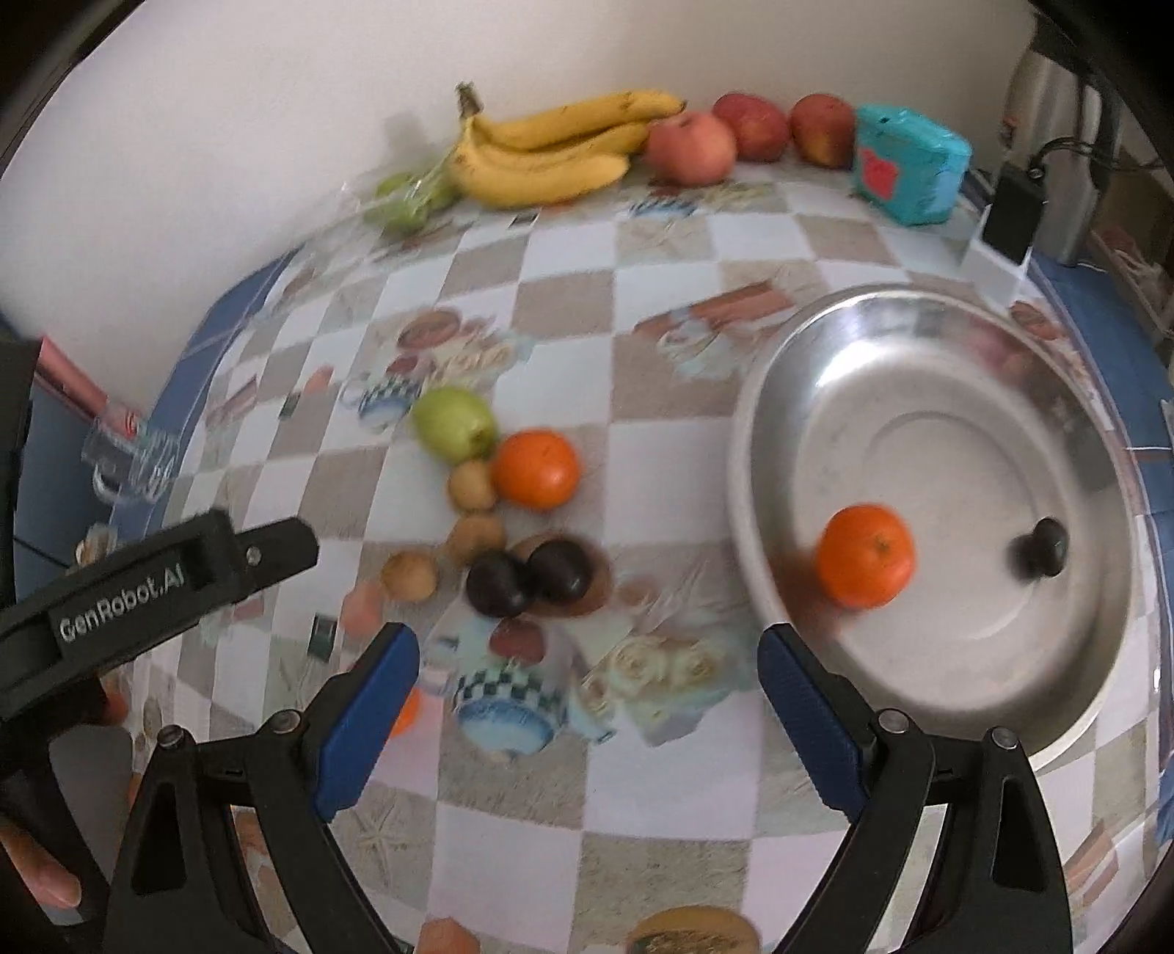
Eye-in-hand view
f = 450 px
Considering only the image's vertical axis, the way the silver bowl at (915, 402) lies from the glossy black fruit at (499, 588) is up.
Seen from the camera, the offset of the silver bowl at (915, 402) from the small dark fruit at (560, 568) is 17.8 centimetres right, 7.6 centimetres up and 0.8 centimetres forward.
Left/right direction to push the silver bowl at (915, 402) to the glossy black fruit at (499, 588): left.
